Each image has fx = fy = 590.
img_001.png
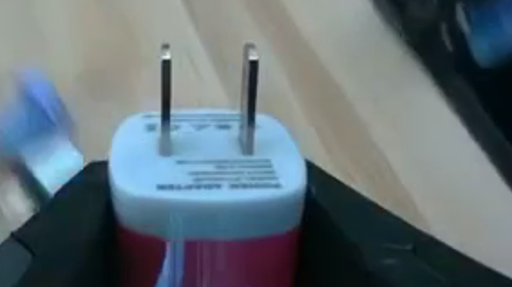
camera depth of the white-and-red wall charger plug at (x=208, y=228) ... 8.0 cm
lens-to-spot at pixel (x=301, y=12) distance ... 44.4 cm
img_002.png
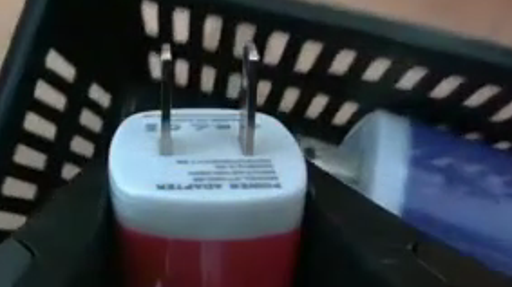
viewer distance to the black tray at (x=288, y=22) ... 11.3 cm
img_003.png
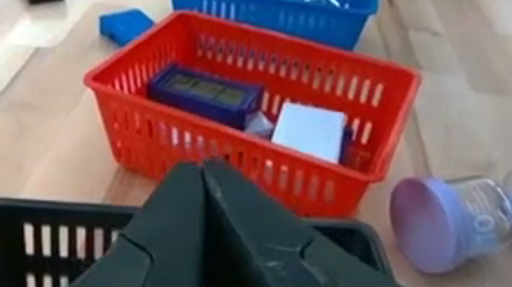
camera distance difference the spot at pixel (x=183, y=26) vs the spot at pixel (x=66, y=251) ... 14.0 cm
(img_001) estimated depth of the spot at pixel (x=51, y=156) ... 31.7 cm
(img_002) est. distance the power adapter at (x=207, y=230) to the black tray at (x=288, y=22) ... 4.8 cm
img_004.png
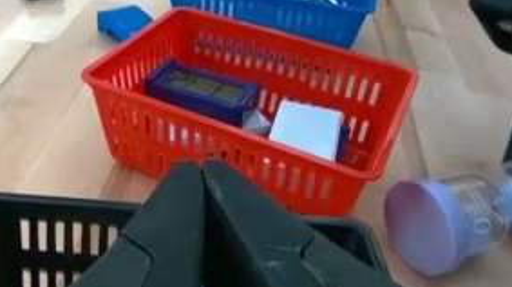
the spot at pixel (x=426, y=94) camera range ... 43.9 cm
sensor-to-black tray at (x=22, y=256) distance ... 22.8 cm
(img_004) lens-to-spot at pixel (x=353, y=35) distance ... 42.1 cm
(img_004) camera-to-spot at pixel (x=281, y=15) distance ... 41.9 cm
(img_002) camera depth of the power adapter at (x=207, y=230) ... 8.2 cm
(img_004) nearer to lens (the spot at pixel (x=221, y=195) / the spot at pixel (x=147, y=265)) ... The spot at pixel (x=147, y=265)
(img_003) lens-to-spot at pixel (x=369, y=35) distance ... 50.9 cm
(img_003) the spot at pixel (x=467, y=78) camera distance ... 46.7 cm
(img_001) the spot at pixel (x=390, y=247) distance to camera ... 7.6 cm
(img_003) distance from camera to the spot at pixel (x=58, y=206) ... 22.0 cm
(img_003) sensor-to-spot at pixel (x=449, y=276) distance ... 30.0 cm
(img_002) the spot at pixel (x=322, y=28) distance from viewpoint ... 11.2 cm
